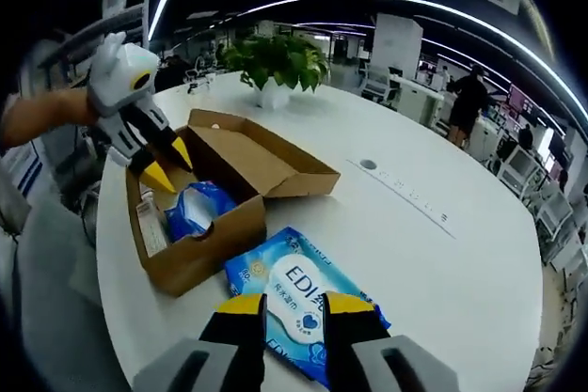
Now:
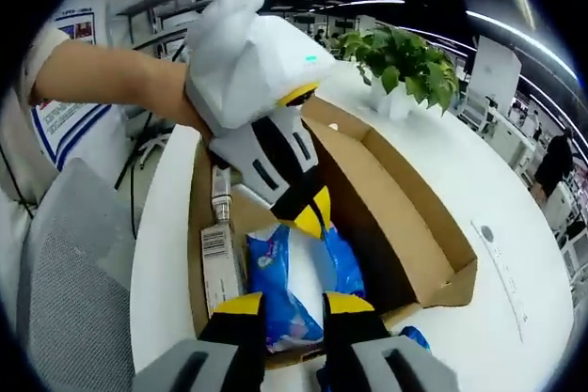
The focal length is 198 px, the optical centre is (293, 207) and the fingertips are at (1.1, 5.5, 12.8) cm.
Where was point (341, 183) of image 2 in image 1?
[213, 155]
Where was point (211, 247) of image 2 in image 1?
[142, 211]
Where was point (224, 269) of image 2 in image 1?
[151, 220]
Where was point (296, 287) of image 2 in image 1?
[191, 215]
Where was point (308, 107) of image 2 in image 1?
[194, 118]
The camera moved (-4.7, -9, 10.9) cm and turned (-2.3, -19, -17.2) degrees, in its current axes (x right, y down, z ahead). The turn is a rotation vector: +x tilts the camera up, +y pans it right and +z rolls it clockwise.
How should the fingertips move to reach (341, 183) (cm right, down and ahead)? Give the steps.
In image 1: (213, 155)
Lens distortion: too large to triangulate
Depth by eye ≈ 20.3 cm
Right of the camera = (x - centre x) * depth / focal length = (341 - 293) * 20.3 / 198 = 4.9 cm
Down from the camera = (y - centre y) * depth / focal length = (183 - 207) * 20.3 / 198 = -2.5 cm
From the fingertips = (right, down, depth) - fingertips = (4.9, -2.5, 20.3) - (1.1, 5.5, 12.8) = (3.8, -8.0, 7.5) cm
Between the fingers? no
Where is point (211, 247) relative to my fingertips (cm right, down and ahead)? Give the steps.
In image 1: (142, 211)
Lens distortion: too large to triangulate
Depth by eye ≈ 16.4 cm
Right of the camera ≈ -7.4 cm
Down from the camera ≈ 3.6 cm
From the fingertips = (right, down, depth) - fingertips = (-7.4, 3.6, 16.4) - (1.1, 5.5, 12.8) = (-8.5, -1.9, 3.6) cm
Between the fingers? no
